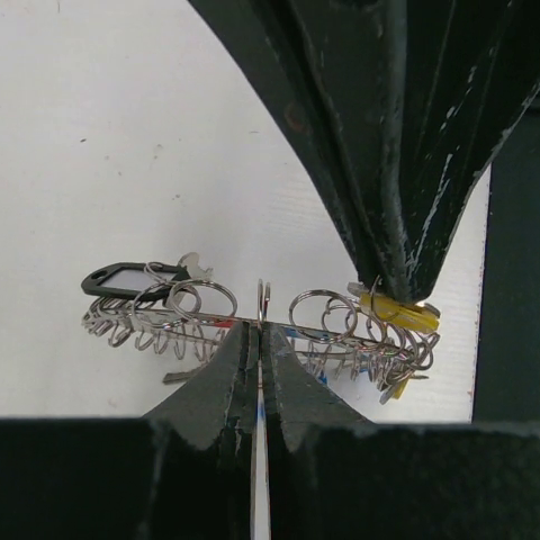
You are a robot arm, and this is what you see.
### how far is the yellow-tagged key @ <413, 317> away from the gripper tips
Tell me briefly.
4.6 cm in a straight line.

